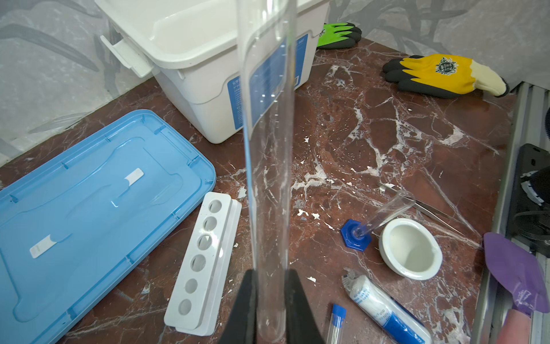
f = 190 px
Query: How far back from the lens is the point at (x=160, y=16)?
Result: Estimated at 346 mm.
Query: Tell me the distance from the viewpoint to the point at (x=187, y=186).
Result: Its depth is about 319 mm.
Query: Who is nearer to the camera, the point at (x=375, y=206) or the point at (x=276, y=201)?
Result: The point at (x=276, y=201), it seems.
